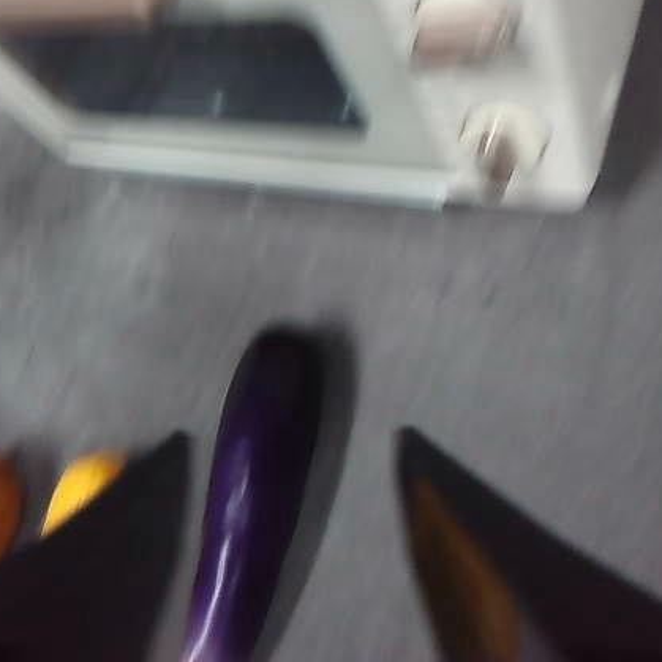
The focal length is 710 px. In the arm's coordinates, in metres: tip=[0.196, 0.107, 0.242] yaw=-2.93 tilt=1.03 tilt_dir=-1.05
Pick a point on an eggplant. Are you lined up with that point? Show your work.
Eggplant: pixel (250, 514)
Where the gripper would land, going straight down: (533, 629)
Gap right in the image ≈ -0.107 m
Gap up in the image ≈ 0.045 m
Image right, in the arm's axes = (cos(yaw), sin(yaw)) = (cos(-2.93), sin(-2.93)) = (-0.978, -0.210)
Image up, in the arm's axes = (-sin(yaw), cos(yaw)) = (0.210, -0.978)
Move = gap right · image right + gap up · image up = -0.107 · (-0.978, -0.210) + 0.045 · (0.210, -0.978) = (0.114, -0.022) m
New position = tip + move = (0.196, 0.107) + (0.114, -0.022) = (0.310, 0.085) m
Distance to move = √(0.114² + (-0.022)²) = 0.116 m
Lined up (within 0.02 m)? 0.116 ≥ 0.02, so no
